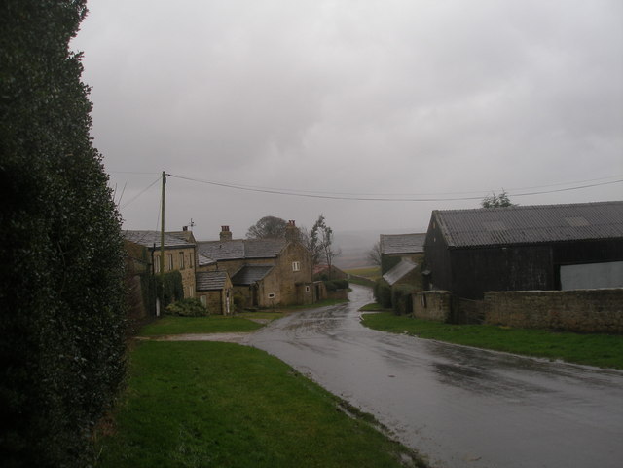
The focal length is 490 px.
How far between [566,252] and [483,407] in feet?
69.3

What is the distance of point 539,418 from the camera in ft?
29.8

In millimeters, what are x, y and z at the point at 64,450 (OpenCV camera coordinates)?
(-2335, 2050, 4656)

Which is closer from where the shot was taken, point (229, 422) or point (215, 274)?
point (229, 422)

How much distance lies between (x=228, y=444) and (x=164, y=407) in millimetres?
2110

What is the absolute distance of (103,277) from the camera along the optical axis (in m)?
7.21

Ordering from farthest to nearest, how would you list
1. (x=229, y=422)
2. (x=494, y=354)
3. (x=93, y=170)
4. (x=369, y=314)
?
(x=369, y=314) → (x=494, y=354) → (x=229, y=422) → (x=93, y=170)

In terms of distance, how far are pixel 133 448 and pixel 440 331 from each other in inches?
722

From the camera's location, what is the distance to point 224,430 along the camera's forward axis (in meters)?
8.33

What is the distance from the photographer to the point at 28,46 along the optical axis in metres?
4.86

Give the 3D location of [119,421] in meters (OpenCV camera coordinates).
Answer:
(-3.11, 3.03, 7.96)

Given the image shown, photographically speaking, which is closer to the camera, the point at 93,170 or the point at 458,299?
the point at 93,170

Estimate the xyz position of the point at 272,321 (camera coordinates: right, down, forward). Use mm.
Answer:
(-3073, 6790, 38344)

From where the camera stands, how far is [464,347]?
18641mm

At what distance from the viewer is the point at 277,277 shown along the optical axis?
2167 inches

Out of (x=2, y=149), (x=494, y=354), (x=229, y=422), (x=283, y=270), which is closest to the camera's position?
(x=2, y=149)

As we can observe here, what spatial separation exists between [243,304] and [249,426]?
141 feet

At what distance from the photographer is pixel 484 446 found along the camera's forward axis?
26.1 feet

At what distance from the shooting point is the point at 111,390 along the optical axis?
762 centimetres

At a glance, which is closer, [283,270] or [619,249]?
[619,249]

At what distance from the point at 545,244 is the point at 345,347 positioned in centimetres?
1455

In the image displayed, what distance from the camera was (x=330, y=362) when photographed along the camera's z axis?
17203 millimetres

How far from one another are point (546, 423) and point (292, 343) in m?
15.3
